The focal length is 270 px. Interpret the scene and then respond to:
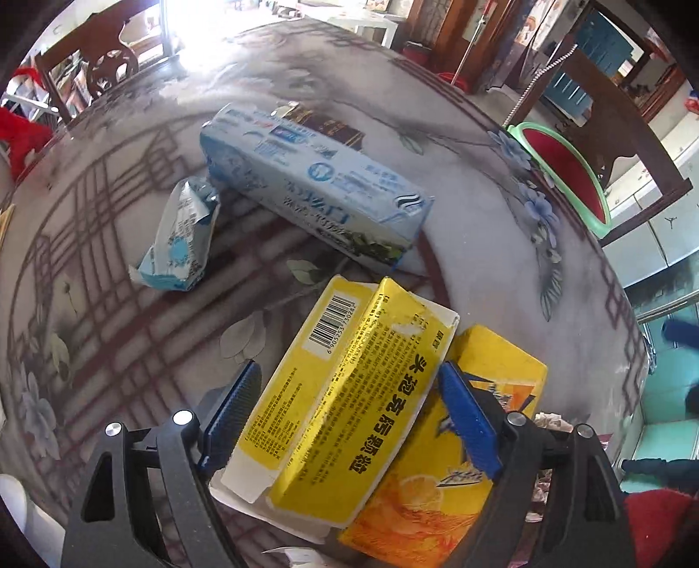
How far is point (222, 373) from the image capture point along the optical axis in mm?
135

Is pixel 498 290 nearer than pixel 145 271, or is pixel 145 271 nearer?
pixel 145 271

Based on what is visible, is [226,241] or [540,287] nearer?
[226,241]

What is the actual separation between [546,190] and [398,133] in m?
0.189

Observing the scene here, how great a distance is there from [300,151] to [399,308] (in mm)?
96

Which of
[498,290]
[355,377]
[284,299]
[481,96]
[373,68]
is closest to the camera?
[355,377]

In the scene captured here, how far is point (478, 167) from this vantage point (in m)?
0.220

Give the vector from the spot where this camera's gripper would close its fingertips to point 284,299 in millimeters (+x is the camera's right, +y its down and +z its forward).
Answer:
(-38, -32, 23)

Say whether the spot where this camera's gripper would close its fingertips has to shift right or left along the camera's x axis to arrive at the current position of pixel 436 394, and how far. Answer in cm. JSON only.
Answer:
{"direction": "right", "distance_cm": 4.0}

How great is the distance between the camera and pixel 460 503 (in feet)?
0.318

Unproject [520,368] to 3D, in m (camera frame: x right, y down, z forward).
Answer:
(0.092, 0.040, 0.120)

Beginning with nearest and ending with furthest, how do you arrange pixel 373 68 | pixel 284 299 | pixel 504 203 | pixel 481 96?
pixel 284 299 → pixel 504 203 → pixel 373 68 → pixel 481 96

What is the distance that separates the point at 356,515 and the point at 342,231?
0.468ft

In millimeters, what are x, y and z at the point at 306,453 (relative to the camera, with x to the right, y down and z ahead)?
(-16, 59, 86)

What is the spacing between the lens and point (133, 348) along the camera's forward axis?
0.128 metres

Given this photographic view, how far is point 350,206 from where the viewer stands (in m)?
0.124

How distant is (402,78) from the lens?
258 millimetres

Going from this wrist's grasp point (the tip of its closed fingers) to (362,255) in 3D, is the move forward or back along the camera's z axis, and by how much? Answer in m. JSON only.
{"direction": "forward", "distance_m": 0.026}

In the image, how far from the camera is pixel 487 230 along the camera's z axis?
0.195 meters

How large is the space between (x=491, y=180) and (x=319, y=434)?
10.02 inches

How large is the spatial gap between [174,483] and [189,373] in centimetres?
10.2

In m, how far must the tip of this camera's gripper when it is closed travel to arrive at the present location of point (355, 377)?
0.033

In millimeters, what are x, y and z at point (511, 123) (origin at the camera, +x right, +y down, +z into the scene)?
(369, -390, 438)

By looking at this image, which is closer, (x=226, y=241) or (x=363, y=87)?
(x=226, y=241)

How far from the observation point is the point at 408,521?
0.303 feet

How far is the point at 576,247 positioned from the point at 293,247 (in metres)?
0.295

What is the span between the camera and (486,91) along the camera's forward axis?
1731 millimetres
